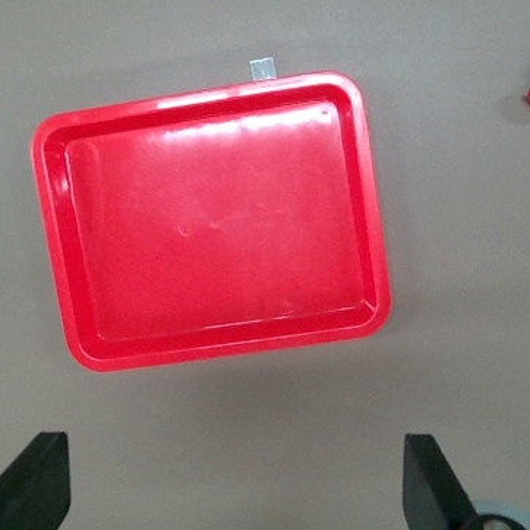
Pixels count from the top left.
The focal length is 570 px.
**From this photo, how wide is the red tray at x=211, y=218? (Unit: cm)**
33.4 centimeters

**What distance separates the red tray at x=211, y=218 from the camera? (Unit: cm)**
59.0 centimeters

